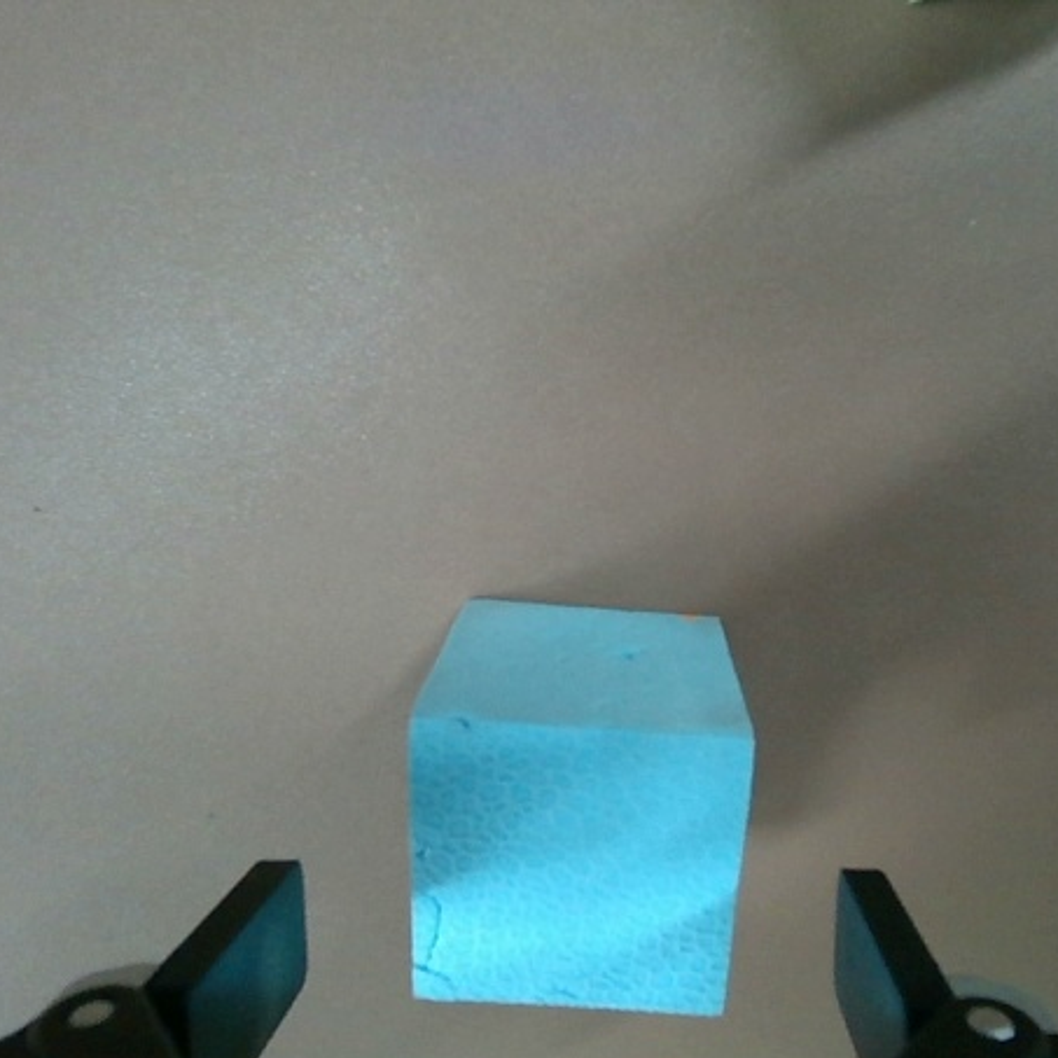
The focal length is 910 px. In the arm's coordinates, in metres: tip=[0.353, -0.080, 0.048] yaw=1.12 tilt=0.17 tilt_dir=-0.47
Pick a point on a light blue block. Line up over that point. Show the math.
Light blue block: pixel (582, 806)
Going straight down, the gripper lands at: (571, 912)
Error right in the image ≈ 0.003 m
Error up in the image ≈ 0.023 m
Image right, in the arm's axes = (cos(yaw), sin(yaw)) = (cos(1.12), sin(1.12)) = (0.436, 0.900)
Image up, in the arm's axes = (-sin(yaw), cos(yaw)) = (-0.900, 0.436)
Move = error right × image right + error up × image up = 0.003 × (0.436, 0.900) + 0.023 × (-0.900, 0.436) = (-0.019, 0.013) m
Target = tip + move = (0.353, -0.080) + (-0.019, 0.013) = (0.334, -0.067) m
Distance to move = √((-0.019)² + 0.013²) = 0.023 m
Lined up already (within 0.02 m)? 0.023 ≥ 0.02, so no
